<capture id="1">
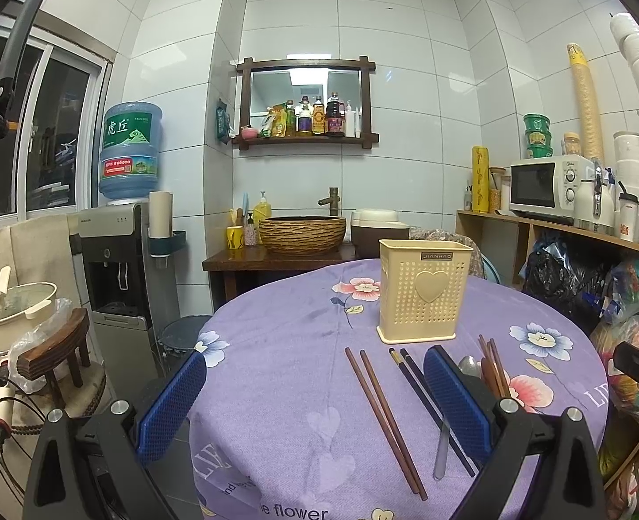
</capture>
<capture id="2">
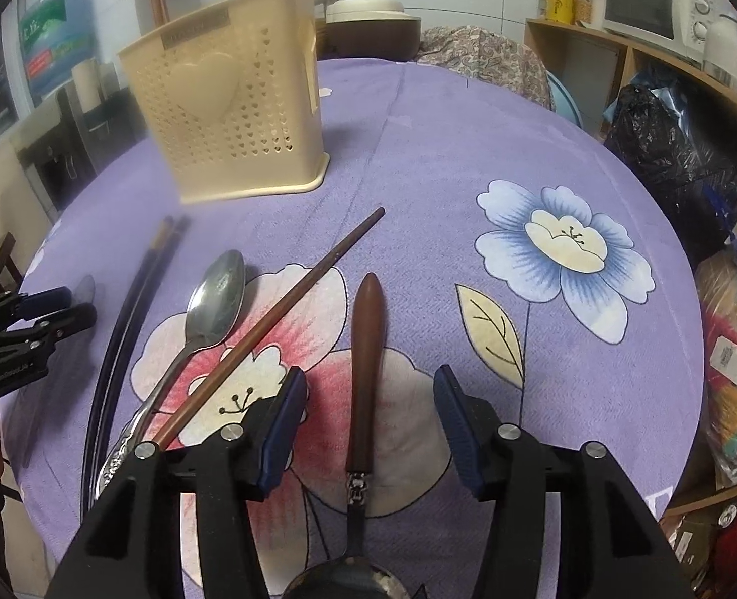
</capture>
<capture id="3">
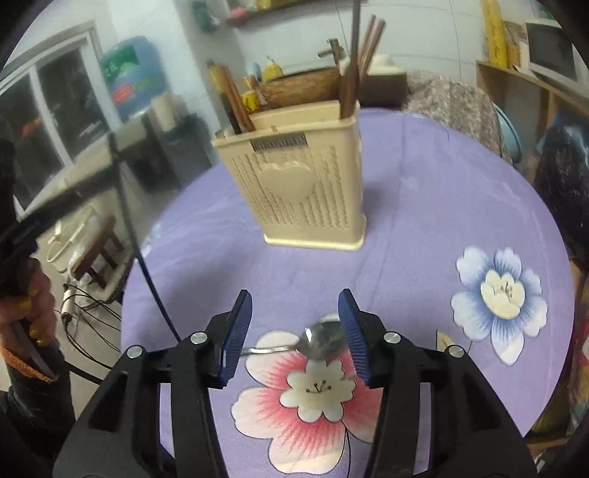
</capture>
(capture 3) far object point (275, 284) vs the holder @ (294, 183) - point (275, 284)
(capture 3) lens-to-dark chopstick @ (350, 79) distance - 0.144 metres
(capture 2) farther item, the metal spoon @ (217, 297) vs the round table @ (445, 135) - the round table
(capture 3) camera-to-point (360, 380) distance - 0.164 metres
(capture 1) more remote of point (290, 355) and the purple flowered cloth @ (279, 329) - the purple flowered cloth @ (279, 329)
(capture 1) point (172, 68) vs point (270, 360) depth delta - 0.521 metres
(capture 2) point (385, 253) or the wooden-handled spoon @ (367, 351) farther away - point (385, 253)
